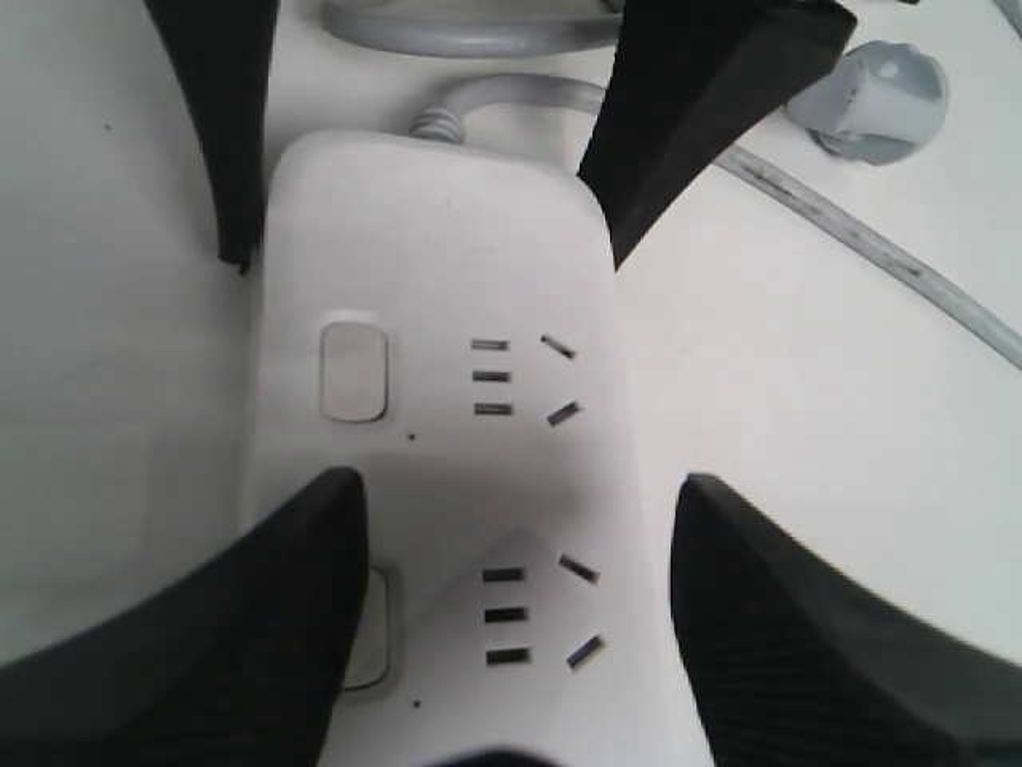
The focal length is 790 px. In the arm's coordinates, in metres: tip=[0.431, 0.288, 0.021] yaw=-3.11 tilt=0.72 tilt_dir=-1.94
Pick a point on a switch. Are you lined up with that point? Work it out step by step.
Switch: at (353, 344)
Going straight down, the gripper lands at: (479, 574)
Gap right in the image ≈ -0.025 m
Gap up in the image ≈ 0.040 m
Image right, in the arm's axes = (cos(yaw), sin(yaw)) = (cos(-3.11), sin(-3.11)) = (-1.000, -0.032)
Image up, in the arm's axes = (-sin(yaw), cos(yaw)) = (0.032, -1.000)
Move = gap right * image right + gap up * image up = -0.025 * (-1.000, -0.032) + 0.040 * (0.032, -1.000) = (0.026, -0.039) m
Goal = tip + move = (0.431, 0.288) + (0.026, -0.039) = (0.457, 0.249) m
Length of the move = sqrt(0.026^2 + (-0.039)^2) = 0.047 m
Lined up (within 0.02 m)? 0.047 >= 0.02, so no
